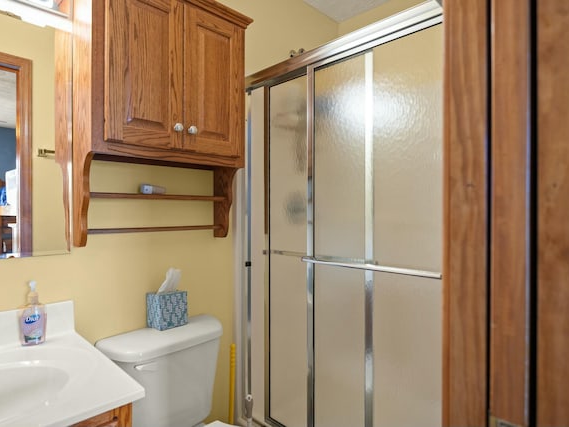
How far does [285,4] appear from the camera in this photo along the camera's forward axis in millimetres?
2152

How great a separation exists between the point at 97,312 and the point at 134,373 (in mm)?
296

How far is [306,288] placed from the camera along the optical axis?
5.28ft

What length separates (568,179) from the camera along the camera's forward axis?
0.38 meters

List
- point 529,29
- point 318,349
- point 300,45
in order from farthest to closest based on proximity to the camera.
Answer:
point 300,45
point 318,349
point 529,29

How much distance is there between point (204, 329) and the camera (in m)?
1.48

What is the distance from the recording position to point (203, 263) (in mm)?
1720

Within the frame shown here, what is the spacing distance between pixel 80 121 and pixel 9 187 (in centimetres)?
32

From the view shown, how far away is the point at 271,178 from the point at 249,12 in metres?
0.95

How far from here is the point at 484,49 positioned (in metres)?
0.44

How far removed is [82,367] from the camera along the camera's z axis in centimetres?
102

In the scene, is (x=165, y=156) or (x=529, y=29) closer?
(x=529, y=29)

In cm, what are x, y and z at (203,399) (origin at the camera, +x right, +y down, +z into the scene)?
(-34, 78, 146)

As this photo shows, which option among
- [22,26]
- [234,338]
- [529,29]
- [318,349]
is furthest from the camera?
[234,338]

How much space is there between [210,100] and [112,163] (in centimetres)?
47

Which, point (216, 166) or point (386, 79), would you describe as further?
point (216, 166)

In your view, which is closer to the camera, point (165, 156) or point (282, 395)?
point (165, 156)

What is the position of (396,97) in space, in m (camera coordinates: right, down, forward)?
(0.40, -0.42, 1.28)

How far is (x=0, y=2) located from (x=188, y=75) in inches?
24.9

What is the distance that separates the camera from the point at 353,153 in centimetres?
141

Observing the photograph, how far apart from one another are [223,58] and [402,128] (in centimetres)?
78

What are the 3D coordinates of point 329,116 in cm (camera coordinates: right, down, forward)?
(19, -41, 149)

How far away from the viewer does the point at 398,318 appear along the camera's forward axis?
1293 mm
